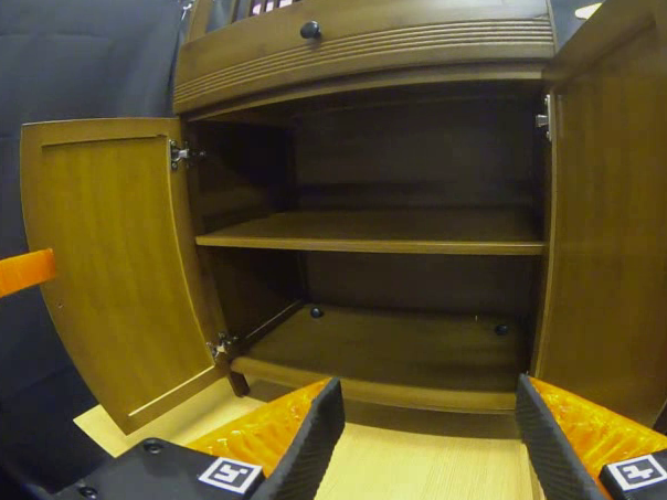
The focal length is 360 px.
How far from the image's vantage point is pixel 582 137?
197mm

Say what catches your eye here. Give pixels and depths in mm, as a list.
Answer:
- small dark knob [310,29]: 325 mm
- shoe cabinet [371,195]: 720 mm
- bottom board [383,349]: 611 mm

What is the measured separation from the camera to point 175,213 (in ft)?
1.68

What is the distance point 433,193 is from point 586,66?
503 mm

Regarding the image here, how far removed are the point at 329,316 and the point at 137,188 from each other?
0.50m

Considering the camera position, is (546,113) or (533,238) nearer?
(546,113)

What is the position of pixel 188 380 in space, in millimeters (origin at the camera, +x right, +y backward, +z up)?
(-266, -543, -249)

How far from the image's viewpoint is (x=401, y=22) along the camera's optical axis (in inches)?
11.36

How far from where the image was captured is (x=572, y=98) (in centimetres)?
20.1

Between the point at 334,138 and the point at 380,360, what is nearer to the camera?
the point at 380,360

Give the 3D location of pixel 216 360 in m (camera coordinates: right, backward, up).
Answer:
(-0.219, -0.589, -0.219)

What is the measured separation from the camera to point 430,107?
61.2 cm

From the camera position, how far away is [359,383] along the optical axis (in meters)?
0.51

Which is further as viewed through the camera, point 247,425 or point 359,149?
point 359,149

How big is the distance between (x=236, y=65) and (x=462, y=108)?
0.42m

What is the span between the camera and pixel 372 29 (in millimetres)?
303

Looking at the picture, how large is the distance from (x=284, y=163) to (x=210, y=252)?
29.2cm

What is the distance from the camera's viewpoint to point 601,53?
134 mm
